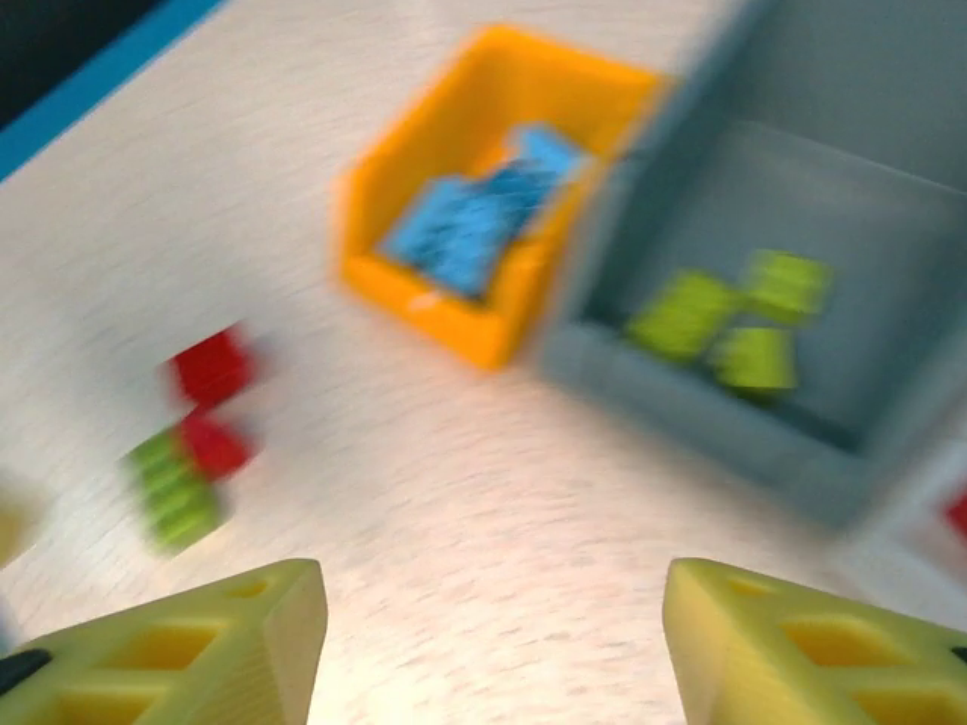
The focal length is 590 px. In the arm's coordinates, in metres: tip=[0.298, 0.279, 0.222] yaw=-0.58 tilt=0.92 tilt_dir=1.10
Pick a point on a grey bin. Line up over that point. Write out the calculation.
Grey bin: at (665, 401)
Going straight down, the gripper lands at: (555, 635)
Offset right in the image ≈ 0.056 m
Offset up in the image ≈ 0.093 m
Image right, in the arm's axes = (cos(yaw), sin(yaw)) = (cos(-0.58), sin(-0.58)) = (0.836, -0.548)
Image up, in the arm's axes = (-sin(yaw), cos(yaw)) = (0.548, 0.836)
Move = offset right * image right + offset up * image up = 0.056 * (0.836, -0.548) + 0.093 * (0.548, 0.836) = (0.098, 0.047) m
New position = tip + move = (0.298, 0.279) + (0.098, 0.047) = (0.396, 0.326) m
Length of the move = sqrt(0.098^2 + 0.047^2) = 0.109 m
Lined up already (within 0.02 m)? 0.109 >= 0.02, so no
